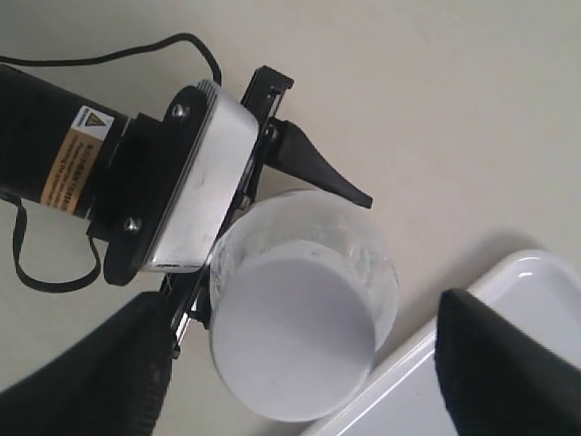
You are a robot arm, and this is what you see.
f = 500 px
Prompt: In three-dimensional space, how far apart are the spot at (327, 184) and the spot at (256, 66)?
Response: around 0.139 m

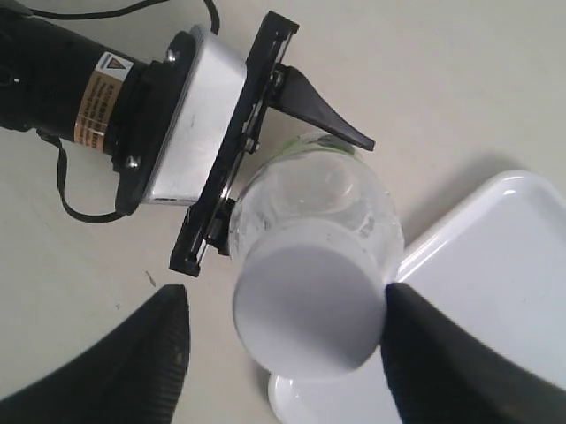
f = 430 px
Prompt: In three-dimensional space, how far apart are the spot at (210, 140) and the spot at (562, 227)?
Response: around 0.278 m

